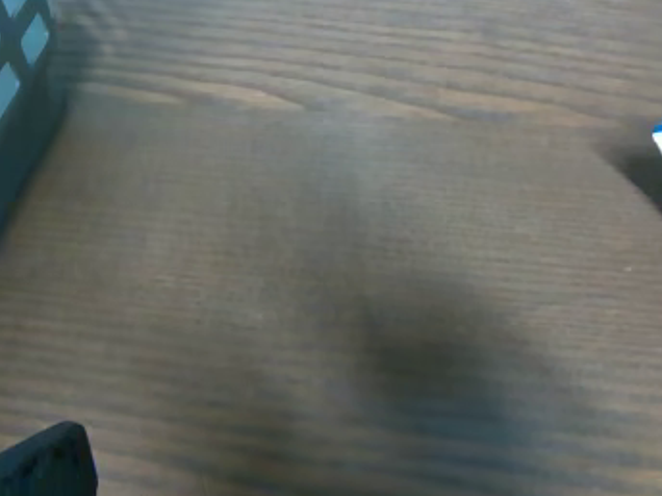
**Question:** point <539, 108> or point <385, 431> nearer to camera
**Answer:** Closer: point <385, 431>

**Question:** Which object lies further away from the lens, point <24, 395> or point <18, 112>?
**Answer:** Point <18, 112> is more distant.

**Question:** I want to know how far point <385, 431> is from point <174, 466>.
**Answer:** Straight line: 72 mm.

**Question:** What's the z-distance of point <643, 323> from the camera?
**Answer:** Approximately 236 mm.

**Question:** How far does point <18, 112> sit from point <24, 395>?
**Answer:** roughly 115 mm

**Question:** I want to know how far point <91, 175> is from the camera.
**Answer:** Close to 287 mm.

**Question:** Let me know the depth of point <174, 466>.
**Answer:** 214 mm.

